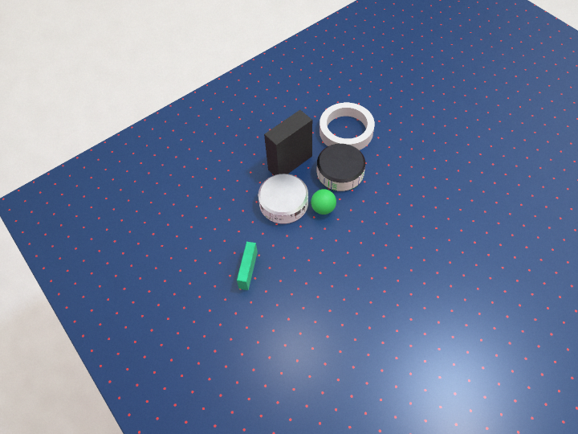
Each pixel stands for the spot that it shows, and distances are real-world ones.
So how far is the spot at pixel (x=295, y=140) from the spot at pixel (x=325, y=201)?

~11.6 cm

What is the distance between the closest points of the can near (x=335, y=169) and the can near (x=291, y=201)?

~3.5 cm

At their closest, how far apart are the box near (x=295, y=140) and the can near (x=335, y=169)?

~2.0 cm

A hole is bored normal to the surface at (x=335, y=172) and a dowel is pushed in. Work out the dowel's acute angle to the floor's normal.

~0 deg

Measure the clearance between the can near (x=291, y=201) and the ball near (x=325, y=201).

~0.5 cm

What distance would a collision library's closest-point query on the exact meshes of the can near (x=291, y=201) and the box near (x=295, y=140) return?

~0.8 cm

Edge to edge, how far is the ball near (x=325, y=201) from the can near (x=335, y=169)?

~1.8 cm

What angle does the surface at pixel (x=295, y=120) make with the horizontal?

~0 deg

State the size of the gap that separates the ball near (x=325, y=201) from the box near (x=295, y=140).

~7.5 cm

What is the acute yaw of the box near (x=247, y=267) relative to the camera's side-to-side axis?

~80 deg

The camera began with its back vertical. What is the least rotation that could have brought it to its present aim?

~59 deg

